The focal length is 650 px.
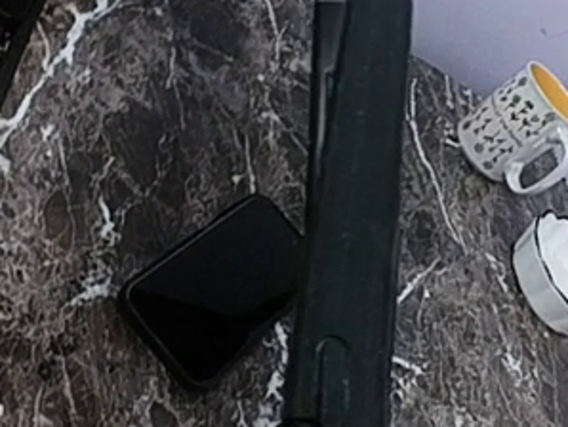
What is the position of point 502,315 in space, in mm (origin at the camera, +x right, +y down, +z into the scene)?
(203, 97, 583)

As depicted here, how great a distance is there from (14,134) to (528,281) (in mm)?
488

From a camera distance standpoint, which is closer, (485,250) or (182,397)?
(182,397)

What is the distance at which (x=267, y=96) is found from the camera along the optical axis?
548 mm

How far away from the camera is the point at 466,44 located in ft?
2.744

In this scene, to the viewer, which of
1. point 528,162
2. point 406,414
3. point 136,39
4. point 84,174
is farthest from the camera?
point 528,162

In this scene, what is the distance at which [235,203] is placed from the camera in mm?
445

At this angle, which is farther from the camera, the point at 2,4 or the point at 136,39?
the point at 136,39

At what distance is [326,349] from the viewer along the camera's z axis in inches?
2.91

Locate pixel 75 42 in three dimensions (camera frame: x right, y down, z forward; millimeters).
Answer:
(-151, -120, 443)

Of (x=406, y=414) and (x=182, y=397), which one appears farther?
(x=406, y=414)

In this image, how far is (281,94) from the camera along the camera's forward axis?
0.557 metres

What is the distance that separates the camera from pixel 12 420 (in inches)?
11.34

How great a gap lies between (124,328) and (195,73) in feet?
0.759

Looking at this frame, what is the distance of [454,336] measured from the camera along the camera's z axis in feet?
1.718

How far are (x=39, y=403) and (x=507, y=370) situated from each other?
1.323 feet

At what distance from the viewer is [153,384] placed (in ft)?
1.135

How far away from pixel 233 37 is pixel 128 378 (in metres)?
0.334

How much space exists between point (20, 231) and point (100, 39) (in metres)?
0.181

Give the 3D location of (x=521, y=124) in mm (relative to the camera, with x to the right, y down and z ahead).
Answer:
(247, -91, 646)

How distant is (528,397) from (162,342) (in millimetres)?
352

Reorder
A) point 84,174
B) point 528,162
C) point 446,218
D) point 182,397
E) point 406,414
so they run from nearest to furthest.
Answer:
point 182,397, point 84,174, point 406,414, point 446,218, point 528,162

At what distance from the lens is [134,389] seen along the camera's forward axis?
33.7 centimetres
